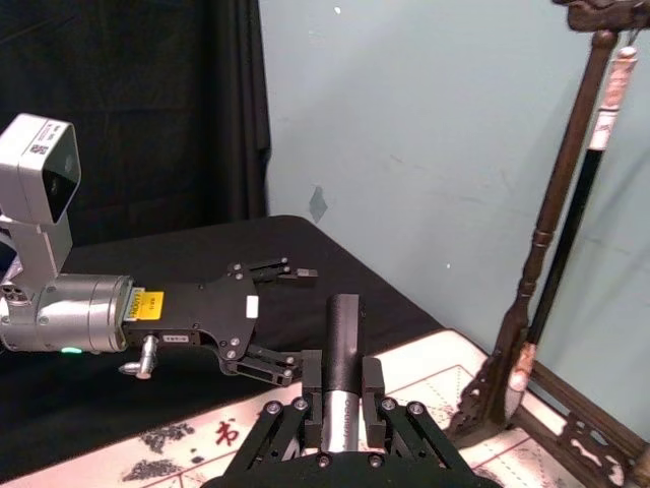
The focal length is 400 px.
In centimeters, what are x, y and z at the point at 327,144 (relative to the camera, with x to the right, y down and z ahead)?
(0.9, -17.2, 69.4)

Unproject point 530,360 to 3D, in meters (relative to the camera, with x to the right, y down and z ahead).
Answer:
(0.147, 0.082, 0.280)

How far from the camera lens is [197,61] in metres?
0.836

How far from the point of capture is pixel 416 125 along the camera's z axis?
500 millimetres

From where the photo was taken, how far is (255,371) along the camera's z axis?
28.8cm

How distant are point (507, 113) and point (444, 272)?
0.203 m

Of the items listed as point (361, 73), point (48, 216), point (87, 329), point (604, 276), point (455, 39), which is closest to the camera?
point (48, 216)

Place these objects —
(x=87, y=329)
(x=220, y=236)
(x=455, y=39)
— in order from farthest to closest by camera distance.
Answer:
(x=220, y=236), (x=455, y=39), (x=87, y=329)

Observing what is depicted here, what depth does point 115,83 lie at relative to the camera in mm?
769

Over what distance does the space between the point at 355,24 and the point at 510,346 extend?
477mm

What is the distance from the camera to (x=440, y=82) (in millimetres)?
454

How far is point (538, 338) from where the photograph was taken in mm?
273

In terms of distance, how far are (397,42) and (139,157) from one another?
59.4cm

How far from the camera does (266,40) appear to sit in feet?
2.698

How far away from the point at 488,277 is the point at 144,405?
1.250ft

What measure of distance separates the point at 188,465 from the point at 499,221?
37.5cm

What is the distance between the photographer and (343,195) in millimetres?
679

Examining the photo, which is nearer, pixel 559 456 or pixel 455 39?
pixel 559 456

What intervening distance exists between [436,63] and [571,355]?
13.32 inches

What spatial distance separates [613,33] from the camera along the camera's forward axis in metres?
0.215

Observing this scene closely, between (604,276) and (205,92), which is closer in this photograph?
(604,276)

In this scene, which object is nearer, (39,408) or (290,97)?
(39,408)

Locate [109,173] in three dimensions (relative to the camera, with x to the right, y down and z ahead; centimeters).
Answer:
(-44.0, -14.6, 81.9)
